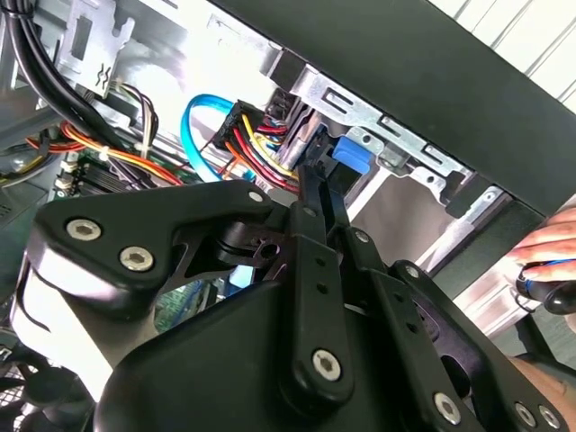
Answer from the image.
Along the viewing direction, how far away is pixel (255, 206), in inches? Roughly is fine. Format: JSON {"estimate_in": 4}
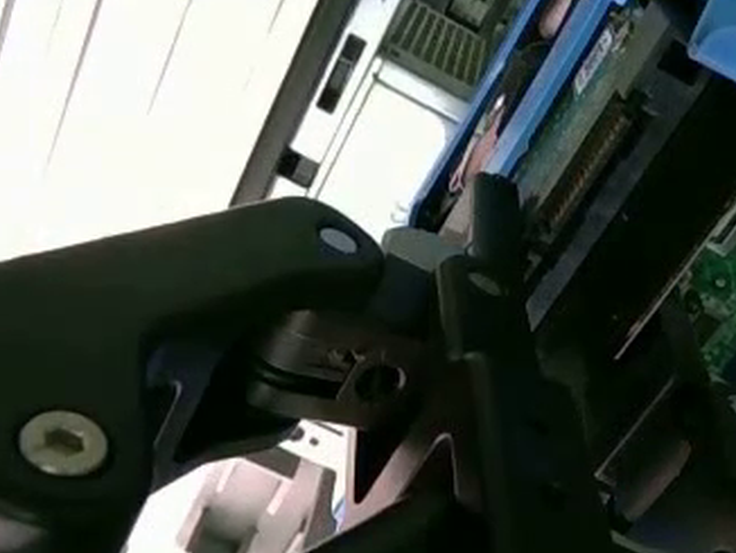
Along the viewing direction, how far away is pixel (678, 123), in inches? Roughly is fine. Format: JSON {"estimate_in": 5}
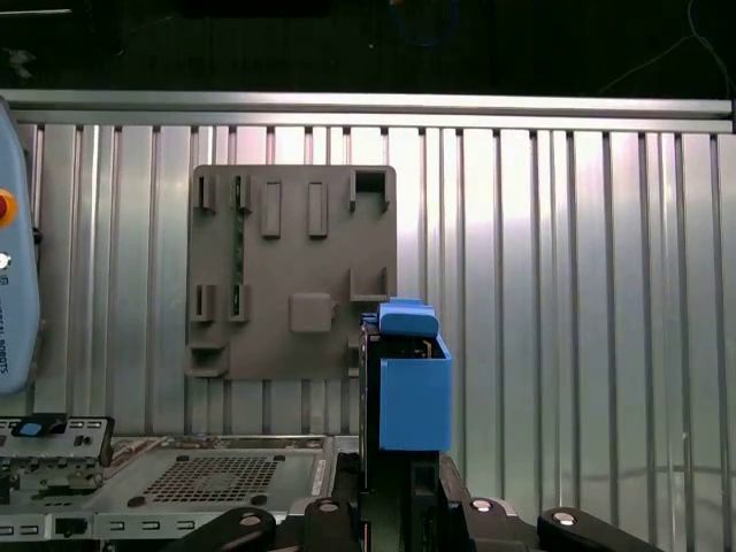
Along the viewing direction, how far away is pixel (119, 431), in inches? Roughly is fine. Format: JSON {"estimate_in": 18}
